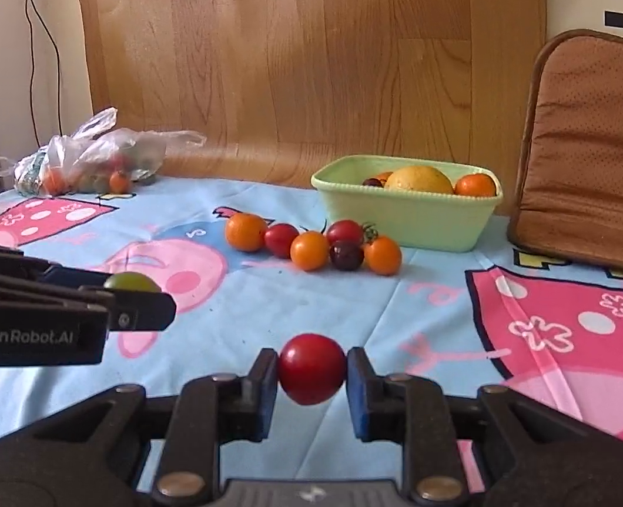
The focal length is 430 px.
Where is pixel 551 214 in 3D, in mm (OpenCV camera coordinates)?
(273, -45, 445)

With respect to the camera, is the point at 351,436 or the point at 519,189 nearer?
the point at 351,436

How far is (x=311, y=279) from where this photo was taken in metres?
0.328

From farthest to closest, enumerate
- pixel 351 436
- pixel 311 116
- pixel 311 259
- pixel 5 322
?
1. pixel 311 116
2. pixel 311 259
3. pixel 351 436
4. pixel 5 322

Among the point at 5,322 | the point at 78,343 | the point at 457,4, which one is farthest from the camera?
the point at 457,4

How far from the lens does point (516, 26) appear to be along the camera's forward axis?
41.2 cm

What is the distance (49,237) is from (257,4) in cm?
40.4

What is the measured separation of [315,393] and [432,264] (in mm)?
235

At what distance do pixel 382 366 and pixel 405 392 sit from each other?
14.1cm

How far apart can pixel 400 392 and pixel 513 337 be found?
0.186 m

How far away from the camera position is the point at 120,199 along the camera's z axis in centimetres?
54.0

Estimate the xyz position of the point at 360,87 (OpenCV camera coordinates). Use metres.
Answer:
(0.063, -0.213, 0.533)

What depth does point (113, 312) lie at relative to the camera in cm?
16.1

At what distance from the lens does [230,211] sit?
470 mm

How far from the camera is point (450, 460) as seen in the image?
63 millimetres

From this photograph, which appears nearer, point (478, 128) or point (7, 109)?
point (478, 128)

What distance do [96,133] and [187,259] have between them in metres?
0.367

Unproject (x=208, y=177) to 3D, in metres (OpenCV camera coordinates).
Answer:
(-0.153, -0.113, 0.638)

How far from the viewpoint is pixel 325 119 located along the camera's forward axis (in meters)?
0.575

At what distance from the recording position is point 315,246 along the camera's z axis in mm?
335

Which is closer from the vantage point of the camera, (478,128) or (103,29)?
(478,128)

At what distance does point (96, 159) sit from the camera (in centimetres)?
56.0

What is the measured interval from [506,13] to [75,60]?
77.0cm
